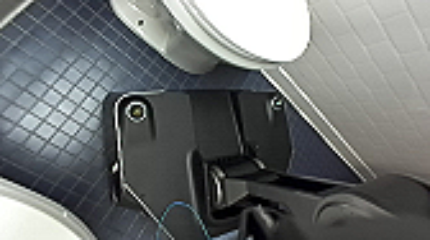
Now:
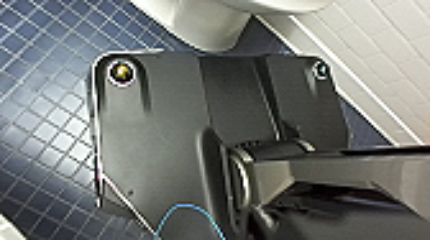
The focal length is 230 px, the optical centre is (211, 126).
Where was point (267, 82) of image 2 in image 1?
[238, 112]
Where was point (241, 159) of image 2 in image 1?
[216, 174]
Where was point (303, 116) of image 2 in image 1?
[261, 137]
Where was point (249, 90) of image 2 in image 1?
[224, 117]
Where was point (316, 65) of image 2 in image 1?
[274, 99]
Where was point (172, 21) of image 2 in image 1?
[165, 49]
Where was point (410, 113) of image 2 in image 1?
[343, 128]
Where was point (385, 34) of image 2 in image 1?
[327, 73]
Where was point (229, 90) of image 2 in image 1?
[210, 117]
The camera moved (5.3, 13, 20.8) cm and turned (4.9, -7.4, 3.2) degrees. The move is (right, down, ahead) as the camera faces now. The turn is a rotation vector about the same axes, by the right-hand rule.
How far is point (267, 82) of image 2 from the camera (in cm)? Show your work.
Same point in image 1: (238, 112)
Lens distortion: small
Without the rotation = (238, 112) rotated by (-4.9, 7.4, -3.2) degrees = (268, 129)
Parallax in y = 129 - 82 = 47 px
Pixels from centre = 129 - 126 = 3 px
Depth = (focal length * move down - pixels from centre * move ahead) / parallax = (230 * 13 - 3 * 20.8) / 47 = (2990 - 62.4) / 47 = 2927.6 / 47 = 62.3 cm
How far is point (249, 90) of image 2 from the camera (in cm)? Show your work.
Same point in image 1: (224, 117)
Lens distortion: small
Without the rotation = (224, 117) rotated by (-4.9, 7.4, -3.2) degrees = (254, 135)
Parallax in y = 135 - 90 = 45 px
Pixels from centre = 135 - 126 = 9 px
Depth = (focal length * move down - pixels from centre * move ahead) / parallax = (230 * 13 - 9 * 20.8) / 45 = (2990 - 187.2) / 45 = 2802.8 / 45 = 62.3 cm
